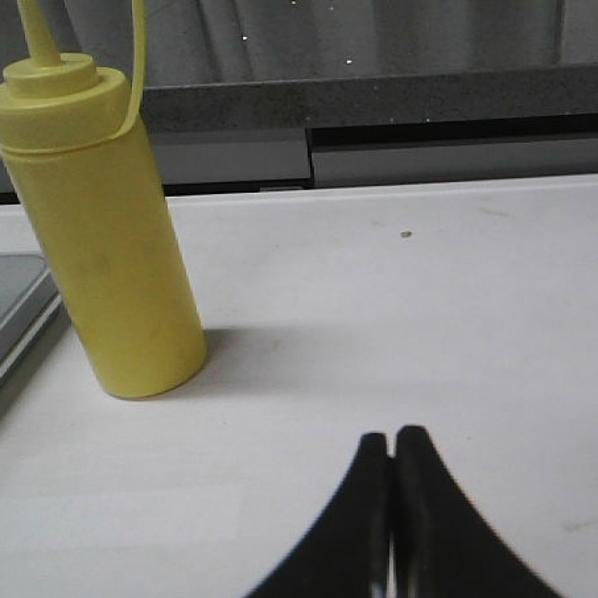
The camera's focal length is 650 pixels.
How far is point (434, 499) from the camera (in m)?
0.087
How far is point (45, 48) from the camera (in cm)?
26.8
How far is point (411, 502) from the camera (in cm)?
8.7
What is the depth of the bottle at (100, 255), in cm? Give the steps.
Physical span ~ 17.3 cm
Edge pixels: (63, 53), (127, 397)
Span in the image = sqrt((127 - 63)**2 + (397 - 53)**2) = 350 px
Distance from the camera = focal length * physical span / span in the image = 650 * 17.3 / 350 = 32.1 cm
